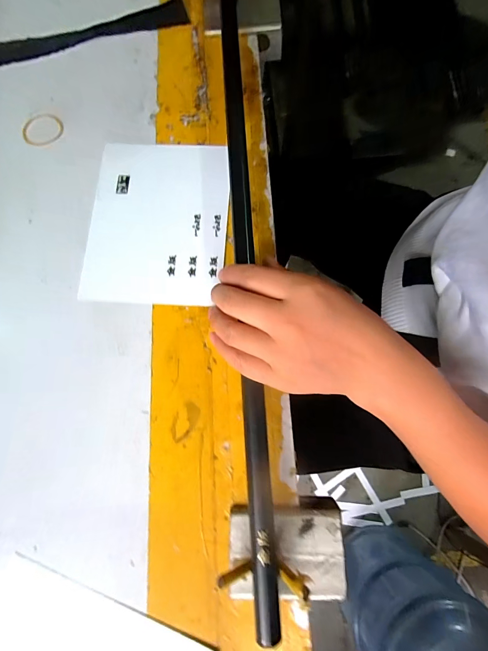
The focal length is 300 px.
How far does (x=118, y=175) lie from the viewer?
11.68 inches

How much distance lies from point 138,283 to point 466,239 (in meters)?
0.30

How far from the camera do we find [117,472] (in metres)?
0.24

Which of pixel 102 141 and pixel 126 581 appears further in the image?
pixel 102 141

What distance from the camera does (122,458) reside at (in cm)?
24.1

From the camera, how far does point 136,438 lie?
24.4 centimetres

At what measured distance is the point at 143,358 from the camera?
0.846 ft

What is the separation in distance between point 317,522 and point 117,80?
0.45 m

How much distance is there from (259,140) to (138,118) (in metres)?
0.13

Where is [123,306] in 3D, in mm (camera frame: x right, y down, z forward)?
(-107, -17, 269)

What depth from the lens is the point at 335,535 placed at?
0.22 metres

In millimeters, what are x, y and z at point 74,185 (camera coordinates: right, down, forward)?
(-165, -136, 296)

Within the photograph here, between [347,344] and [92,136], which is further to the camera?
[92,136]

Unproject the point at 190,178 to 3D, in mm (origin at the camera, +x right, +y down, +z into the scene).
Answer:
(-51, -142, 293)

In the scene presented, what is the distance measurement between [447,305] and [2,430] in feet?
1.36

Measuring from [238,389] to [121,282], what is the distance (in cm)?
14.2

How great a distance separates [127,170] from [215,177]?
88 mm

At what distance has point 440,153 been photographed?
1.07 metres

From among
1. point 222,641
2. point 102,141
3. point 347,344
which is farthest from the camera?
point 102,141

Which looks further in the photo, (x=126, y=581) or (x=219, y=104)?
(x=219, y=104)

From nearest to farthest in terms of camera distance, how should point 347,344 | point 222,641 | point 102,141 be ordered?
point 347,344, point 222,641, point 102,141

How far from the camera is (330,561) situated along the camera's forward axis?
0.708 feet

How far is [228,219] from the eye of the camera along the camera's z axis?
281 millimetres
